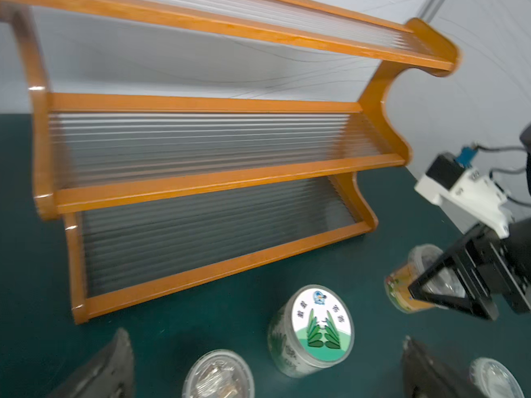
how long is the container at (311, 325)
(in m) around 0.111 m
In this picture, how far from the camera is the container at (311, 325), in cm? Roughly 30.8 cm.
